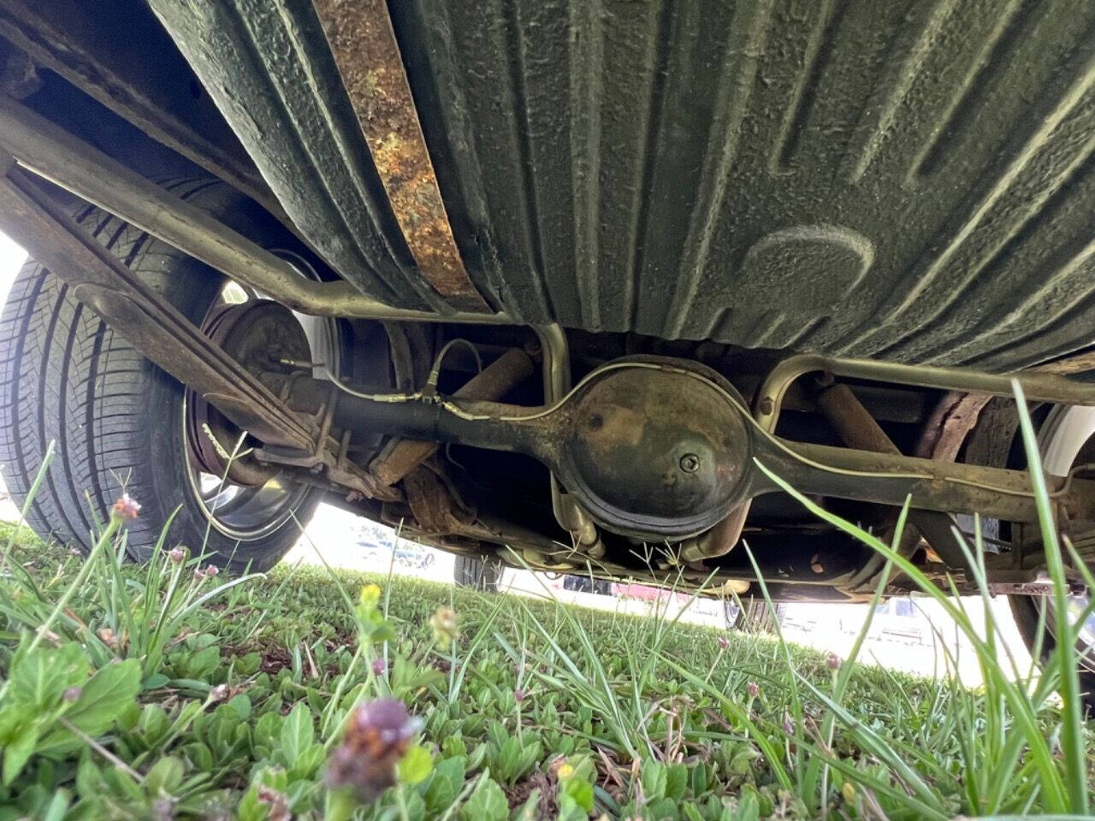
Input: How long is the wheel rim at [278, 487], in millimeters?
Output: 473 millimeters
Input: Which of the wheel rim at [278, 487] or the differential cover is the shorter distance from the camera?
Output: the differential cover
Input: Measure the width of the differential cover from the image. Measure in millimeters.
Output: 234 millimeters
